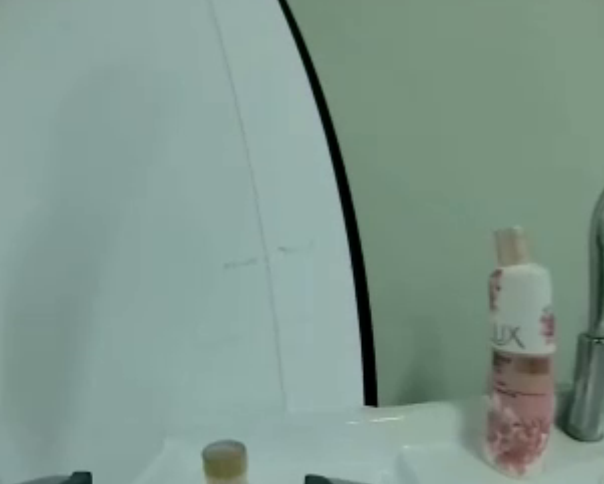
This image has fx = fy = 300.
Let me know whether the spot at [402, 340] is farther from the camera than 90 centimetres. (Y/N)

N

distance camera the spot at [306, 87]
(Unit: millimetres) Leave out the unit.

396

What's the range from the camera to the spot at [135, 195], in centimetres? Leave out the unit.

39.9

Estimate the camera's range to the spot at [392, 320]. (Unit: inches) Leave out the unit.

18.4

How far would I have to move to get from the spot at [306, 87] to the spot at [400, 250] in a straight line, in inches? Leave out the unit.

10.3

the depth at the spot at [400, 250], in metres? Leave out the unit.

0.487

